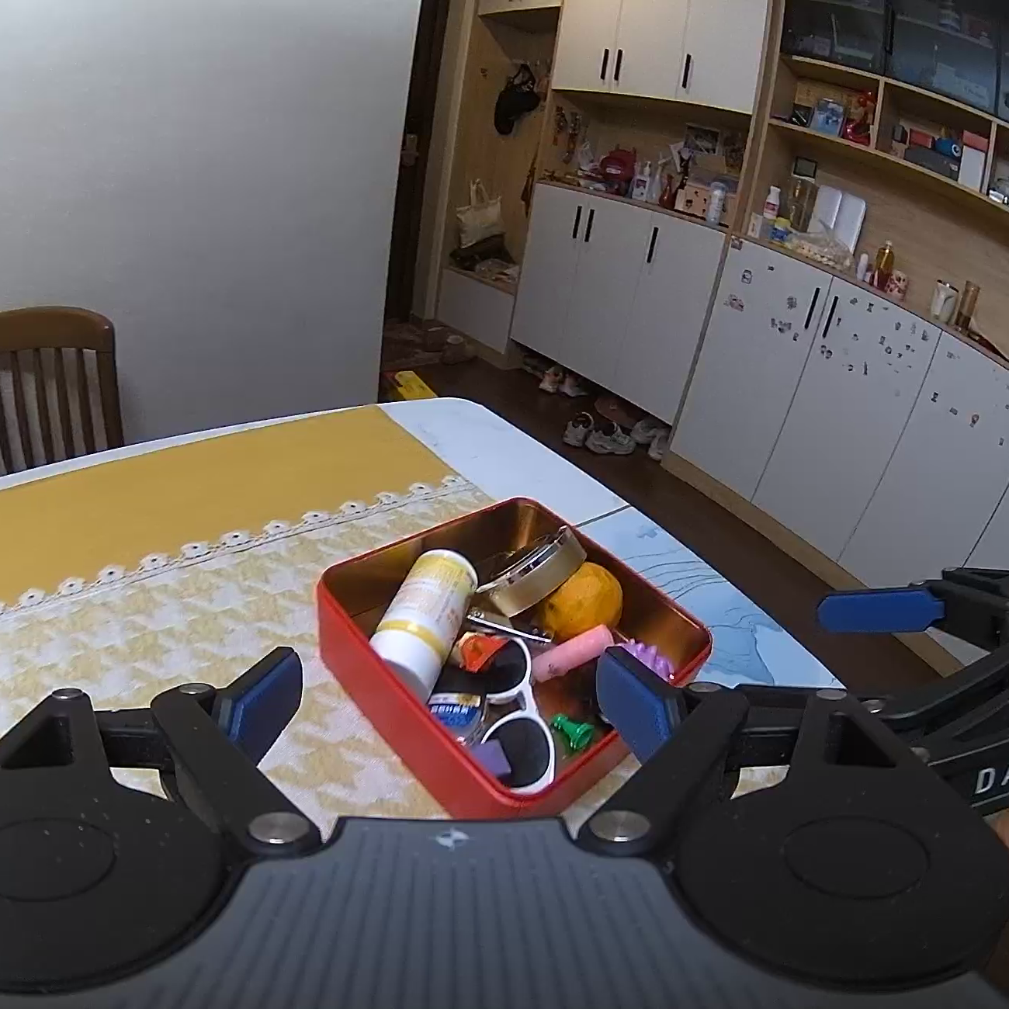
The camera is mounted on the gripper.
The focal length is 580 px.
(1) Suppose a toy car drives from the wooden chair at pixel (22, 388) straight to the photo's left side. Does it have to cross the middle of the photo?
Solution: no
(2) If this photo were printed on thin paper and held up to a light, would the green pawn at pixel (571, 728) look to the right or left of the wooden chair at pixel (22, 388) when seen from the back?
Solution: left
(3) If the camera were focused on the green pawn at pixel (571, 728), would switching to the wooden chair at pixel (22, 388) mean focusing nearer?
Solution: no
